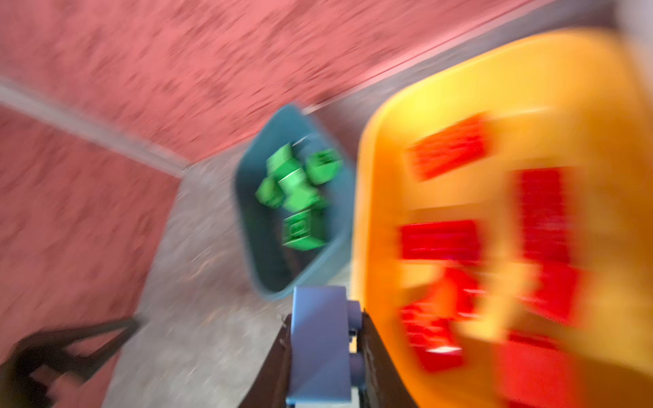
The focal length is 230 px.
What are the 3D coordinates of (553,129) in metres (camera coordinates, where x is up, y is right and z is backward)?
(0.052, 0.186, -0.184)

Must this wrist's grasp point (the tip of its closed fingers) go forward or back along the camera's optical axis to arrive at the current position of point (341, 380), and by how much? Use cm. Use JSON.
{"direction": "back", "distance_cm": 2.6}

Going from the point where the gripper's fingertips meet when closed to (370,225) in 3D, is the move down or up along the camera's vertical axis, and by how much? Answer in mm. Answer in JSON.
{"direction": "up", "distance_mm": 29}

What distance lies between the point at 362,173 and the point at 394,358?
0.14 m

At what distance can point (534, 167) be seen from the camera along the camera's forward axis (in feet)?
0.61

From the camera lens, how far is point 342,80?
38.2 cm

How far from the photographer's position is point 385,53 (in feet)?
1.08

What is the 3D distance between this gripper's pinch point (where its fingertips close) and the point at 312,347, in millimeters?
22

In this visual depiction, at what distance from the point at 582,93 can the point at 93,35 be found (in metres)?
0.61

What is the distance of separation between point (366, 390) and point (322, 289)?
3.1cm

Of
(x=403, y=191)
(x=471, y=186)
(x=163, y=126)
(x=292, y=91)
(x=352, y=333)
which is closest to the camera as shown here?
(x=352, y=333)

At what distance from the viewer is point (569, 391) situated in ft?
0.39

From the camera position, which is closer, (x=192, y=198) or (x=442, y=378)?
(x=442, y=378)

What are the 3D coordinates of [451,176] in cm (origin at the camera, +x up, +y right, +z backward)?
(1.9, 12.5, -22.2)

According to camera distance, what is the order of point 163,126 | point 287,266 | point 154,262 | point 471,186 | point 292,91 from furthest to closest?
point 154,262 > point 163,126 > point 292,91 > point 287,266 > point 471,186

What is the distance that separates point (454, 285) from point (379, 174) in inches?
4.17

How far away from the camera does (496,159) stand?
0.667 ft

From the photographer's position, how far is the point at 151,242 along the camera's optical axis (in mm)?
716

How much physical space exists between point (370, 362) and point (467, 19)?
36.2 cm

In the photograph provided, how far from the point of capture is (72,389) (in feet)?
1.78

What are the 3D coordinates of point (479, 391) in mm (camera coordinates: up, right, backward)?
(-127, 110, -161)

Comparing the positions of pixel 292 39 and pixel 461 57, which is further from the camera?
pixel 292 39

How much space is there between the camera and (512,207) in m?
0.19

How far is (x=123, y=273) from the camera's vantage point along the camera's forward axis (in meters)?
0.66

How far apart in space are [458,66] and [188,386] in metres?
0.54

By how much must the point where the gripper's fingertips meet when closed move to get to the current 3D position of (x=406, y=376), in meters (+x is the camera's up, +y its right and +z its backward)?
(-0.077, 0.065, -0.080)

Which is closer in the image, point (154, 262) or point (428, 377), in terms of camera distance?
point (428, 377)
